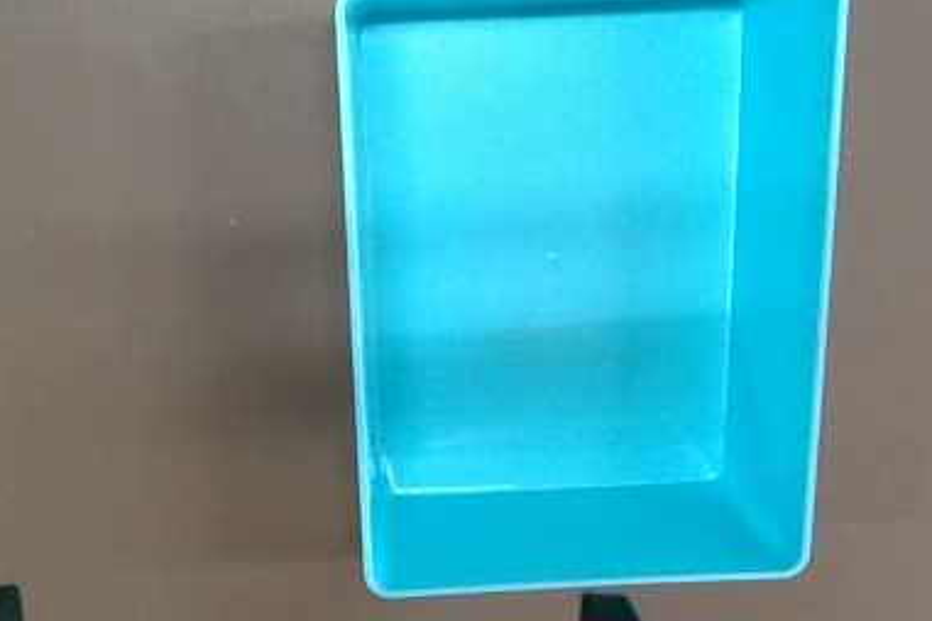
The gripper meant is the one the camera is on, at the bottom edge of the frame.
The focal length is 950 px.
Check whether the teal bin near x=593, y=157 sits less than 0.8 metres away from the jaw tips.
Yes
